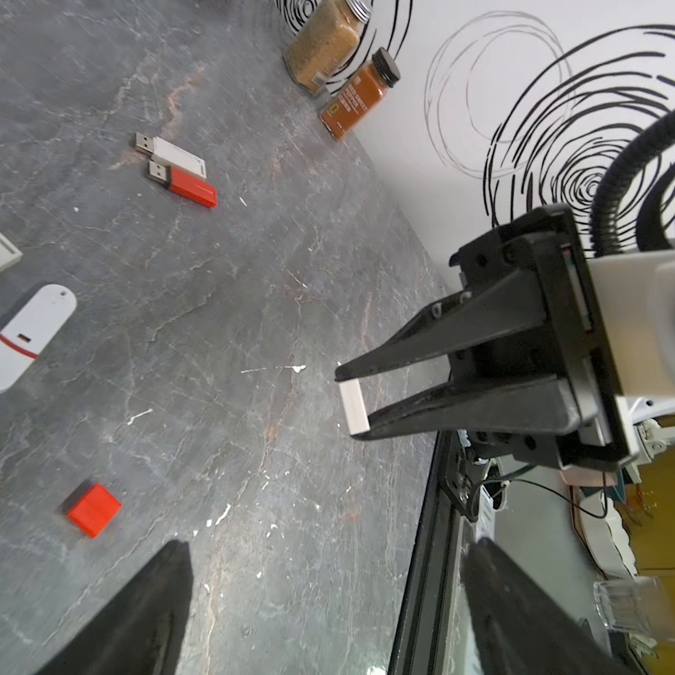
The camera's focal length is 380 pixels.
1. What lateral and vertical jog brings the TCP onto the line toward the red-striped drive at pixel (20, 339) (mm)?
144 to the left and 8 up
2. What lateral and vertical jog brings the TCP onto the line toward the uncapped white drive at pixel (177, 154) (mm)?
116 to the left and 77 up
3. Do I correct left or right to get aligned with the red cap at pixel (94, 509)?
left
4. Along the gripper's axis, how far is the red cap at pixel (94, 509) ahead of the jaws (mm)? Digits only.
62
5. Along the approach axis only, how far from the fingertips to the red-striped drive at pixel (20, 339) (mm)? Digits only.
97
